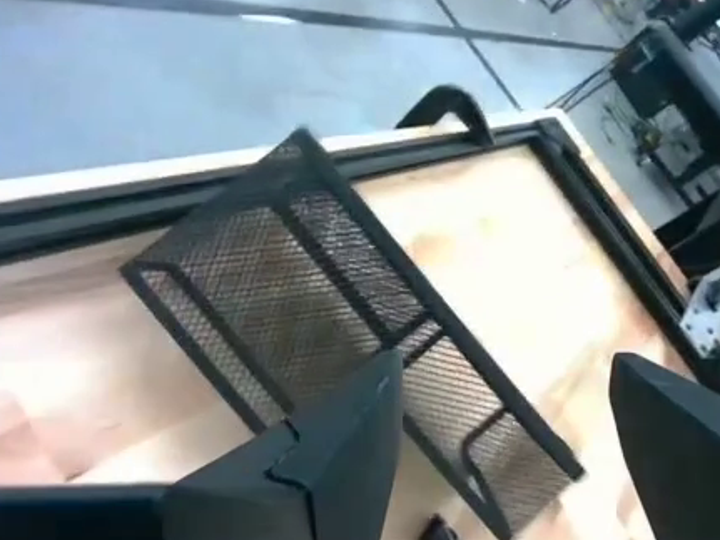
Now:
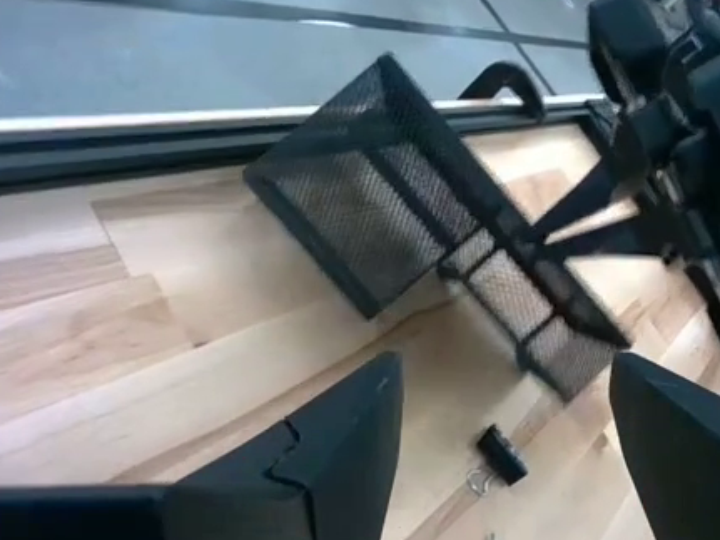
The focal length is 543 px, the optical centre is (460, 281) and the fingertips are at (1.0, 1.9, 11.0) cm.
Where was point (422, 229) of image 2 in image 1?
[352, 315]
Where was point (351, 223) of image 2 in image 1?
[261, 308]
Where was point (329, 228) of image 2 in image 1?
[235, 315]
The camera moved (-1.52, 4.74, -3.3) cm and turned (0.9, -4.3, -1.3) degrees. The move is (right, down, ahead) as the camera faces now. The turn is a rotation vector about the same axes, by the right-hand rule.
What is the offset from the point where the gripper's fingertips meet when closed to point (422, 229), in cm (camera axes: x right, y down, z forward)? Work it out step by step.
Same point in image 1: (352, 315)
Lens distortion: small
With the camera's turn undone = (352, 315) rotated by (-0.9, 4.3, 1.3) degrees = (393, 321)
Shift in y = 321 - 229 = 92 px
Pixels from centre = 321 - 281 = 40 px
Depth = (focal length * move down - pixels from centre * move ahead) / shift = (543 * 4.74 - 40 * (-3.3)) / 92 = (2573.82 - (-132)) / 92 = 2705.82 / 92 = 29.4 cm
Right of the camera = (x - centre x) * depth / focal length = (422 - 460) * 29.4 / 543 = -2.1 cm
Down from the camera = (y - centre y) * depth / focal length = (229 - 281) * 29.4 / 543 = -2.8 cm
Offset = (right, down, depth) - fingertips = (-2.1, -2.8, 29.4) - (1.0, 1.9, 11.0) = (-3.1, -4.7, 18.4) cm
Between the fingers? no
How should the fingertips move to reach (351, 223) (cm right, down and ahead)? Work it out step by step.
Same point in image 1: (261, 308)
Lens distortion: small
With the camera's turn undone = (261, 308) rotated by (-0.9, 4.3, 1.3) degrees = (305, 312)
Shift in y = 312 - 223 = 89 px
Pixels from centre = 312 - 281 = 31 px
Depth = (focal length * move down - pixels from centre * move ahead) / shift = (543 * 4.74 - 31 * (-3.3)) / 89 = (2573.82 - (-102.3)) / 89 = 2676.12 / 89 = 30.1 cm
Right of the camera = (x - centre x) * depth / focal length = (351 - 460) * 30.1 / 543 = -6.0 cm
Down from the camera = (y - centre y) * depth / focal length = (223 - 281) * 30.1 / 543 = -3.2 cm
Offset = (right, down, depth) - fingertips = (-6.0, -3.2, 30.1) - (1.0, 1.9, 11.0) = (-7.0, -5.1, 19.1) cm
Between the fingers? no
